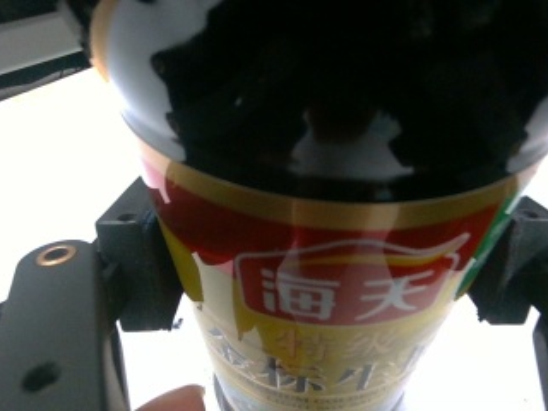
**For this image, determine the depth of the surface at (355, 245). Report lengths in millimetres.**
about 61 mm

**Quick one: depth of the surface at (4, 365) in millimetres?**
about 56 mm

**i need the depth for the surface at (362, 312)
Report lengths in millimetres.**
about 71 mm

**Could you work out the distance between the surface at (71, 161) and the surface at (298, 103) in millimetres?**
about 315 mm

